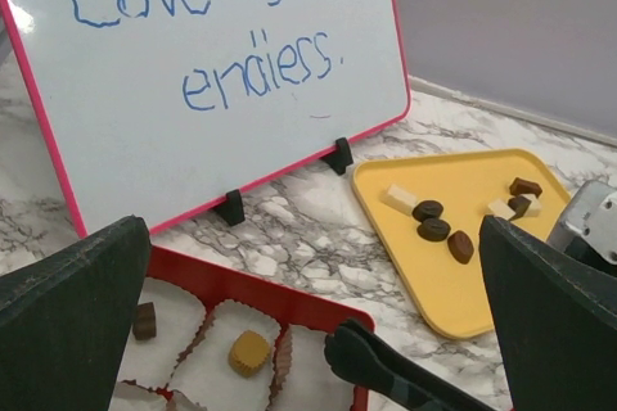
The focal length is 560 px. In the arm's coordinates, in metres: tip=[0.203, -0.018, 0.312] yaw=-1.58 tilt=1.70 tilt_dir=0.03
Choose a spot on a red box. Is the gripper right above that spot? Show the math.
Red box: at (211, 280)
Where the gripper would land: below the image
Error right in the image ≈ -0.004 m
Error up in the image ≈ 0.156 m
Image right, in the arm's axes = (cos(yaw), sin(yaw)) = (cos(-1.58), sin(-1.58)) = (-0.009, -1.000)
Image up, in the arm's axes = (-sin(yaw), cos(yaw)) = (1.000, -0.009)
Move = error right × image right + error up × image up = -0.004 × (-0.009, -1.000) + 0.156 × (1.000, -0.009) = (0.156, 0.003) m
New position = tip + move = (0.203, -0.018) + (0.156, 0.003) = (0.359, -0.015) m
Length of the move = √(0.156² + 0.003²) = 0.156 m
Lined up (within 0.02 m)? 0.156 ≥ 0.02, so no
